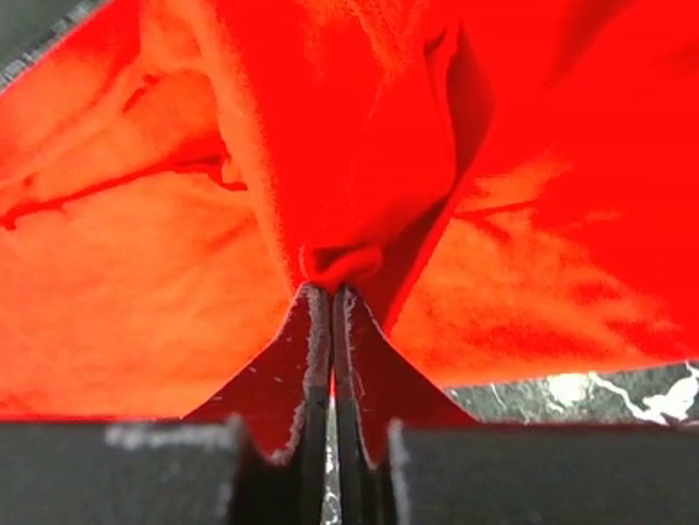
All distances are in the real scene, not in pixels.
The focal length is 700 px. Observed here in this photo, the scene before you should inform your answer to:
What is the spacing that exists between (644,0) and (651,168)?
0.158 feet

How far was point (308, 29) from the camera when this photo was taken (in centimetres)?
20.0

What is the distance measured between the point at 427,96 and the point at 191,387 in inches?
8.49

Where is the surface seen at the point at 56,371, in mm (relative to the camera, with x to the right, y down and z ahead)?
(-168, 62, 399)

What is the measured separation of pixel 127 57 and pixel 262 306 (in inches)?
4.67

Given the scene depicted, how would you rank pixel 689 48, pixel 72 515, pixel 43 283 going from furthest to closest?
pixel 43 283, pixel 689 48, pixel 72 515

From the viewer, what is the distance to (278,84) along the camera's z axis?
203 mm

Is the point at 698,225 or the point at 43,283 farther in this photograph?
the point at 43,283

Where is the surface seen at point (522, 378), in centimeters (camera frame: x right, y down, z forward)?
(6.1, 4.1, 25.1)

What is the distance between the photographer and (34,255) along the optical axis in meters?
0.363

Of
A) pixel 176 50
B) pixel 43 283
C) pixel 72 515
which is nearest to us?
pixel 72 515

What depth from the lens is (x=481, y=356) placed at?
10.05 inches

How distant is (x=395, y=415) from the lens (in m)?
0.083

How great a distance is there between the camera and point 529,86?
0.203 metres

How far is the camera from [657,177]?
0.670 ft

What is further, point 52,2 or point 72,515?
point 52,2

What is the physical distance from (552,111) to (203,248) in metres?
0.165

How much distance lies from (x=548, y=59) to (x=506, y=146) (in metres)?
0.029

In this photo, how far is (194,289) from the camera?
0.320 metres

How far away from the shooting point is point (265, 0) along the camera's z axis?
0.660 feet

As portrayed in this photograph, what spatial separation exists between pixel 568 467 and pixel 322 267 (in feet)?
0.378

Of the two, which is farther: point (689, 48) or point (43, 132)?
point (43, 132)

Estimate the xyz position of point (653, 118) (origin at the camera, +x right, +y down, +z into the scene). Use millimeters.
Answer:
(87, -42, 198)
